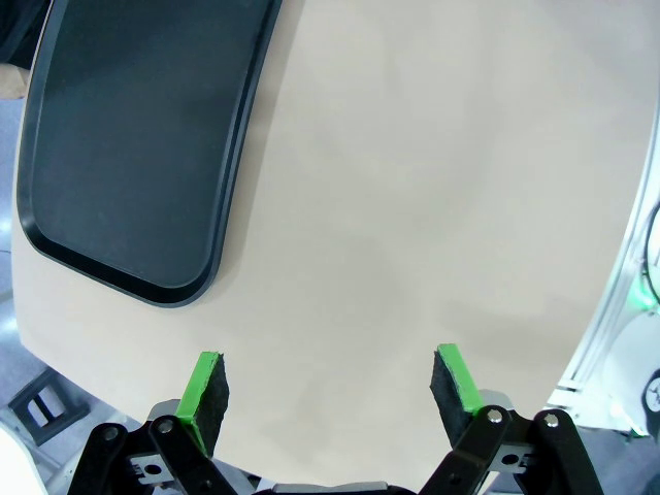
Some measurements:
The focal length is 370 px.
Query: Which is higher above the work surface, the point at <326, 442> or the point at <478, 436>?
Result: The point at <478, 436>.
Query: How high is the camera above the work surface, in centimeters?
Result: Roughly 26.5 centimetres.
